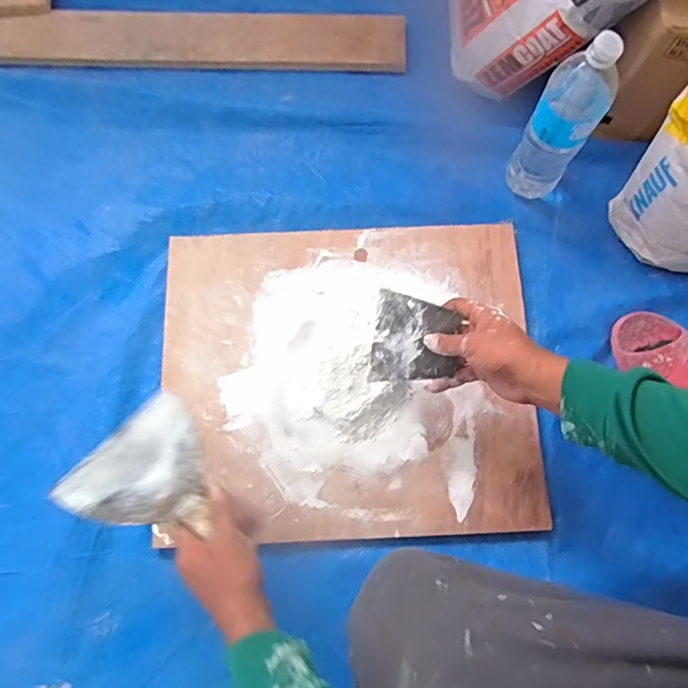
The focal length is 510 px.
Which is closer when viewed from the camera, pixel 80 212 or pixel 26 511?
pixel 26 511

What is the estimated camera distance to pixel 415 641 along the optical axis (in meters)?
0.405

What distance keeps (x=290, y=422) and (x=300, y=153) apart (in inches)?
16.27

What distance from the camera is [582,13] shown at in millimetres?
632

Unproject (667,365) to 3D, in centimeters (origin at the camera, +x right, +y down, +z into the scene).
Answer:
(42.1, 2.7, 65.1)

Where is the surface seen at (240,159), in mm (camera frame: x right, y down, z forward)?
(-160, -287, 790)

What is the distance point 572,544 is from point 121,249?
732mm

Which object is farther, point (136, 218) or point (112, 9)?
point (112, 9)

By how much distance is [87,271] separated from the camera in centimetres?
74.4

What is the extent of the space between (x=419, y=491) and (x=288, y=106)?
2.011 feet

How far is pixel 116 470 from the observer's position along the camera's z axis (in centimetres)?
51.1

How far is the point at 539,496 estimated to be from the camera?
2.123ft

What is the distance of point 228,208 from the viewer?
763 mm

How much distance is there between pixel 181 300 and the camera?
0.722 metres

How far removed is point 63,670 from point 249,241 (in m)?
0.583

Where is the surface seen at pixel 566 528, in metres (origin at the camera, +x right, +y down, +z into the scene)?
(0.282, 0.233, 0.639)

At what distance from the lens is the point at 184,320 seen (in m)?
0.713

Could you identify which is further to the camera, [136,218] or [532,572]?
[136,218]

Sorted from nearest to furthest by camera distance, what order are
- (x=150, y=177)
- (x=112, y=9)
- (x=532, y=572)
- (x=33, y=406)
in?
(x=532, y=572), (x=33, y=406), (x=150, y=177), (x=112, y=9)

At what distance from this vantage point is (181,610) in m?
0.647

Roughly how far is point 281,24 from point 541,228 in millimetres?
529

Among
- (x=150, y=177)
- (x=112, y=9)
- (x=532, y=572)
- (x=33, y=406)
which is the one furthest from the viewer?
(x=112, y=9)

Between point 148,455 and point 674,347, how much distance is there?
655mm
